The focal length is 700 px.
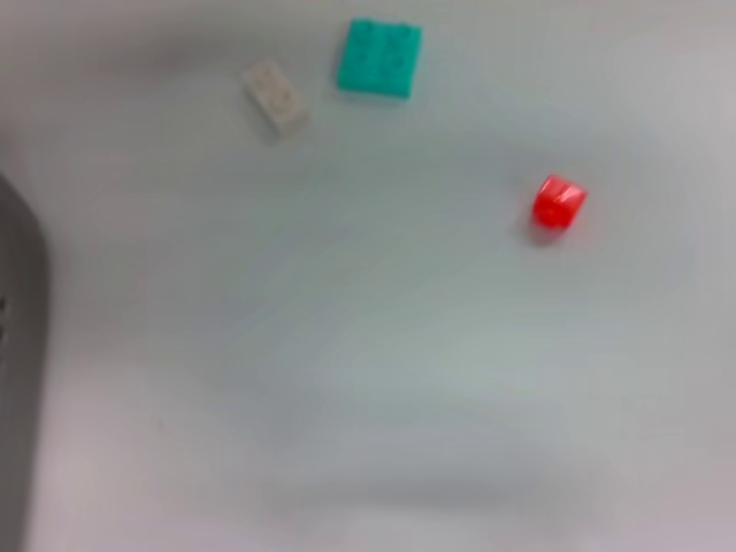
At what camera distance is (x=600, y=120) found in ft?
0.930

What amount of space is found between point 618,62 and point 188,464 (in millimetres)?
232

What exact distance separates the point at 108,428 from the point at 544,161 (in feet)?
0.628

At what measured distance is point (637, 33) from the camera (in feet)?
0.979

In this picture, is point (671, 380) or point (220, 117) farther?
point (220, 117)

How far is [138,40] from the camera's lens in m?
0.314

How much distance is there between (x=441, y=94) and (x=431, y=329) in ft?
0.339

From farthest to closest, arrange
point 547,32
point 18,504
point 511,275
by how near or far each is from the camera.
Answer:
point 547,32 → point 511,275 → point 18,504

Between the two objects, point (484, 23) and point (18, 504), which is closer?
point (18, 504)

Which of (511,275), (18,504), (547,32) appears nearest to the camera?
(18,504)

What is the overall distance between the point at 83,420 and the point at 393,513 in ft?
0.373

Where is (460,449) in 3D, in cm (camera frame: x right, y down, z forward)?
(3.4, 5.7, 23.8)

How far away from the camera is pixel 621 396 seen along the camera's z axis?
24.1 cm

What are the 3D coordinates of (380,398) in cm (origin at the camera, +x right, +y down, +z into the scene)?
(0.7, 4.1, 24.6)

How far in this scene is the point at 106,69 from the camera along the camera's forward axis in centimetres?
30.9

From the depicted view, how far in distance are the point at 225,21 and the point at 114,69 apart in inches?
2.10

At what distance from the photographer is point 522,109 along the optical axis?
288 millimetres

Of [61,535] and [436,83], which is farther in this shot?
[436,83]

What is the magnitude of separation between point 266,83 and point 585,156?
133 millimetres

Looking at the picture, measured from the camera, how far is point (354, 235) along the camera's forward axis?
271 millimetres

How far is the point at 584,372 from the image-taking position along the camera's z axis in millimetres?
245

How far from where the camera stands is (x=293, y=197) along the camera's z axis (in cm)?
27.9

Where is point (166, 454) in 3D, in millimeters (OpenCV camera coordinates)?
(-67, 60, 243)
